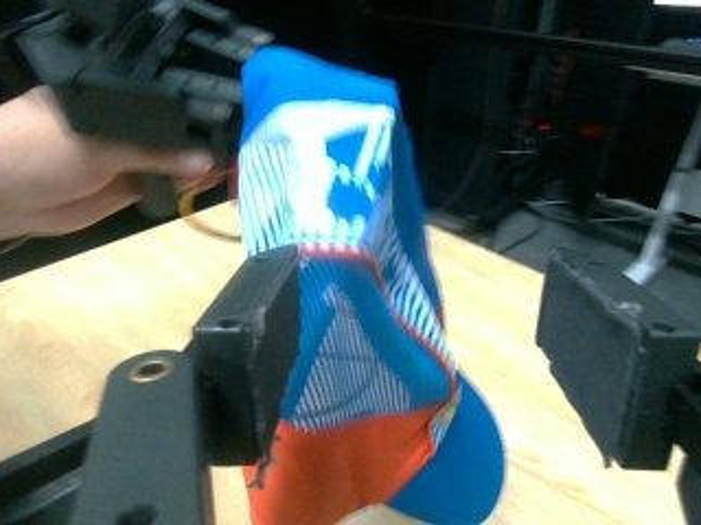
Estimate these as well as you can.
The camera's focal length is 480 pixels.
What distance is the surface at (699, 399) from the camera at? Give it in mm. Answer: around 64 mm
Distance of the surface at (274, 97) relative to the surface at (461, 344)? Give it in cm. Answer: around 37.2 cm
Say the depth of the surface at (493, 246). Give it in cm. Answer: around 182.3 cm
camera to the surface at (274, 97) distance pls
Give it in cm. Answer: around 17.2 cm
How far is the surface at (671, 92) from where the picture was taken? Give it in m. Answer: around 1.685 m
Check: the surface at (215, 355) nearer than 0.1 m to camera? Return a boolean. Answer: true
